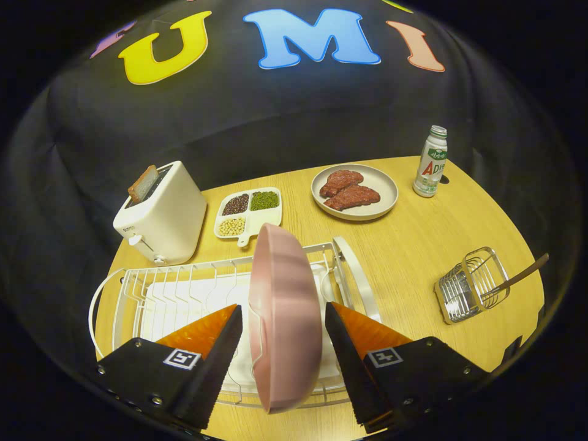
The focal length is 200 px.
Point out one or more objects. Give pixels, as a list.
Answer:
- wire basket (470,285)
- white dish rack (134,294)
- spoon (523,274)

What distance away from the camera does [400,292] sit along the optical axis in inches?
10.03

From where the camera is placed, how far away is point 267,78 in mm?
400

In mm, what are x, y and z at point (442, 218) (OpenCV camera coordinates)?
(321, -8, 348)

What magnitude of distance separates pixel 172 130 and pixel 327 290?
60.4 cm

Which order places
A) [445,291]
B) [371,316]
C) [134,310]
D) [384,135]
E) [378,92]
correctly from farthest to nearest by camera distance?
[384,135]
[378,92]
[134,310]
[445,291]
[371,316]

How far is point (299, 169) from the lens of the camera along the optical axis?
621 millimetres

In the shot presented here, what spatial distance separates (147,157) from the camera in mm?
475

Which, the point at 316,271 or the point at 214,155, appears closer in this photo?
the point at 316,271

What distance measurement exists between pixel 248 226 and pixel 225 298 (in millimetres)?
175

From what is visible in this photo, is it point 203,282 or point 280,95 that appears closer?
point 203,282

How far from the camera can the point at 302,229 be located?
394 millimetres

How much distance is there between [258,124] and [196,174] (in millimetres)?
262

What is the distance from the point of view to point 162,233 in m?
0.294

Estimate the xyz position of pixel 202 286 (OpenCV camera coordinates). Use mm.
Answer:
(-161, 132, 309)

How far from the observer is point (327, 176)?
50.0cm

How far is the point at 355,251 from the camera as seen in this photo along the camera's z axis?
33.1 cm

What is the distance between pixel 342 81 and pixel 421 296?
607 millimetres
